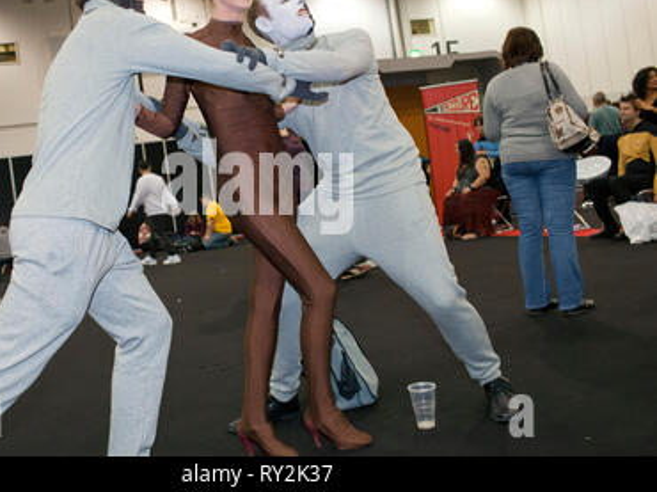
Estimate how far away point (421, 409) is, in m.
2.297
